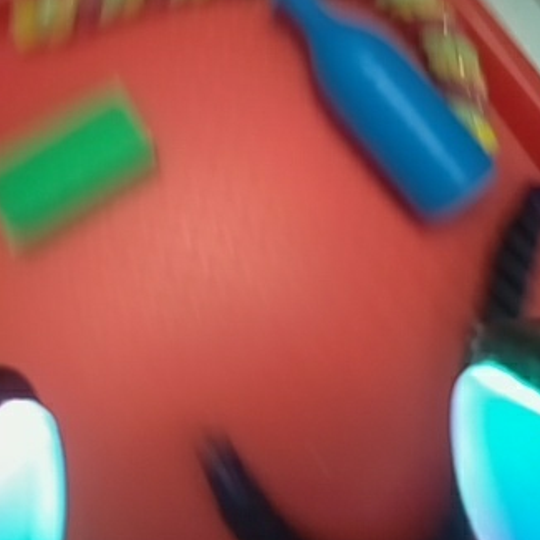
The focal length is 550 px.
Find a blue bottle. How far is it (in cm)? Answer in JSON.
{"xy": [400, 120], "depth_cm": 19.4}
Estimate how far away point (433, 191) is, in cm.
19.3
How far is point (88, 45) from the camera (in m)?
0.224
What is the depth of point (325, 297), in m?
0.207
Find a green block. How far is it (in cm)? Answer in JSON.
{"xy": [47, 178], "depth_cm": 20.1}
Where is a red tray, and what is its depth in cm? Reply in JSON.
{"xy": [255, 295], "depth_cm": 20.6}
